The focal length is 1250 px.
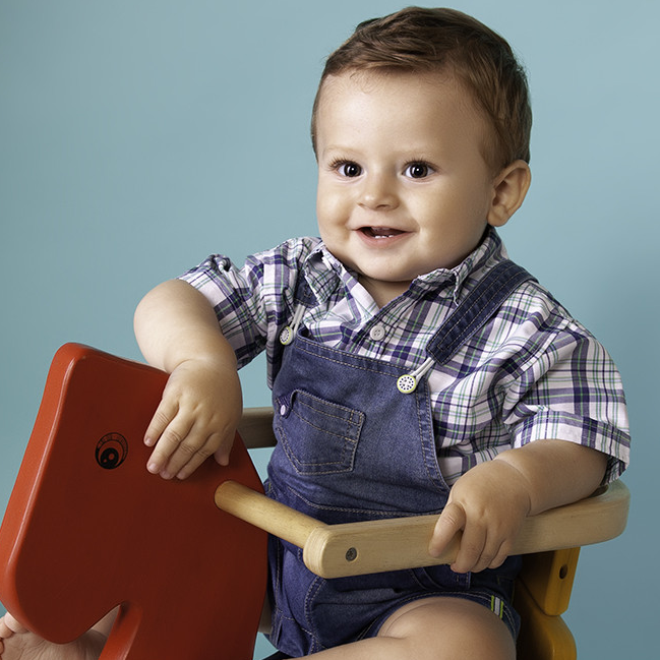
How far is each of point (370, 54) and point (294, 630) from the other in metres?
0.49

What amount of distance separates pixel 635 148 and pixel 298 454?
28.5 inches

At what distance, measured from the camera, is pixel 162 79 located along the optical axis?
1774 mm

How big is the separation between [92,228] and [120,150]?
0.12 metres

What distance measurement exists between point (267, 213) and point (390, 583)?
829mm

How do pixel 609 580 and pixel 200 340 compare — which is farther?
pixel 609 580

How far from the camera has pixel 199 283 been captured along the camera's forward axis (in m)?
1.16

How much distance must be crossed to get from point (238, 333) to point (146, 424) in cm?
26

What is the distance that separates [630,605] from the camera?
164 cm

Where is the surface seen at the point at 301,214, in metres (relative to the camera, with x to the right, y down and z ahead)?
(-0.04, -0.16, 1.74)

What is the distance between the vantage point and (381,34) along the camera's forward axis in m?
1.08

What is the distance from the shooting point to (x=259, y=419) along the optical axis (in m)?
1.19

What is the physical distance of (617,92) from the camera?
1583 millimetres

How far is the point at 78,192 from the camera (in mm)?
1826

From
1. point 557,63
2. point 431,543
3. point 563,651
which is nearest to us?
point 431,543

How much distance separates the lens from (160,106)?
1779mm

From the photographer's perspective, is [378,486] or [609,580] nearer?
[378,486]

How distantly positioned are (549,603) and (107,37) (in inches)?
42.8

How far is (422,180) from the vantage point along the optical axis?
106 cm

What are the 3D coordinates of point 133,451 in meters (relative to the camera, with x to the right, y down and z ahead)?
(-0.14, 0.09, 0.91)

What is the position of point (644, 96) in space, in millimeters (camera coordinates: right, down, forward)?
(389, -289, 1570)

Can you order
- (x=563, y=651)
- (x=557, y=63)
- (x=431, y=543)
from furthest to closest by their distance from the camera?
(x=557, y=63) > (x=563, y=651) > (x=431, y=543)

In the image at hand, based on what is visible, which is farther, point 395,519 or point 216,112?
point 216,112
